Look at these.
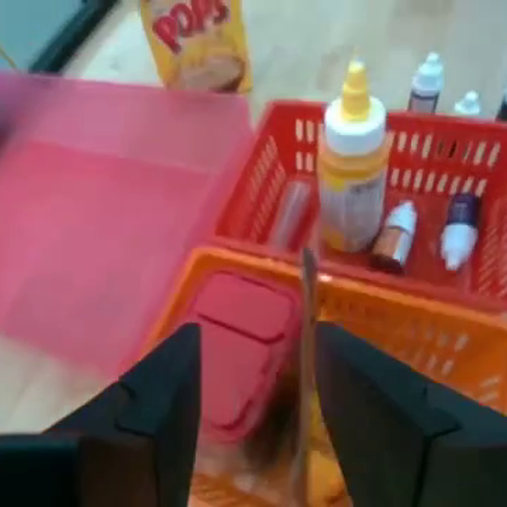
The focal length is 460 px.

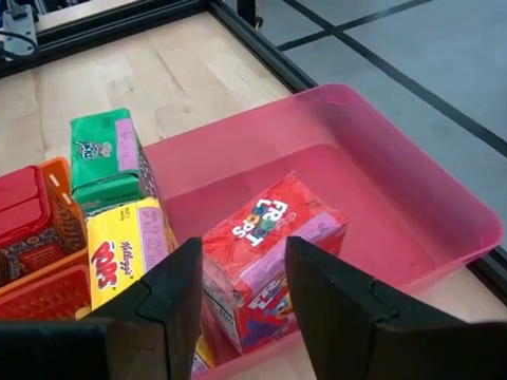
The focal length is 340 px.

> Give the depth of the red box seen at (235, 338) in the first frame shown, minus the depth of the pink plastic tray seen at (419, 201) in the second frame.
-9.7 cm
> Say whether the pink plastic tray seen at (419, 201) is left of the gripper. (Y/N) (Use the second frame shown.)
N
